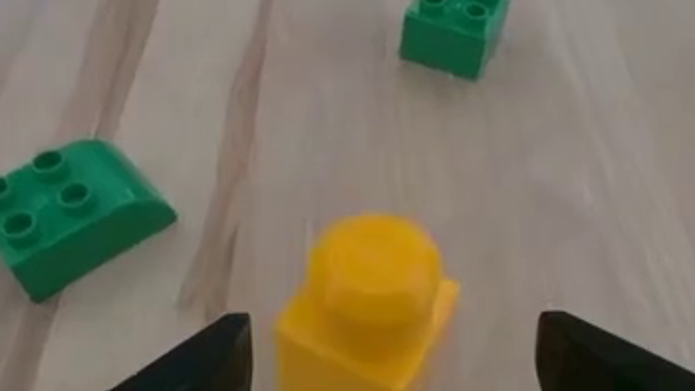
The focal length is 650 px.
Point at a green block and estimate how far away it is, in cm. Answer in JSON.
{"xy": [74, 207], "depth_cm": 16.2}
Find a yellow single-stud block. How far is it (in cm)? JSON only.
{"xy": [364, 316], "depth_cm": 10.8}
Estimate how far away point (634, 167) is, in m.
0.202
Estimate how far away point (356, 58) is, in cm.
23.2
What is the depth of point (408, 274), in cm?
10.9
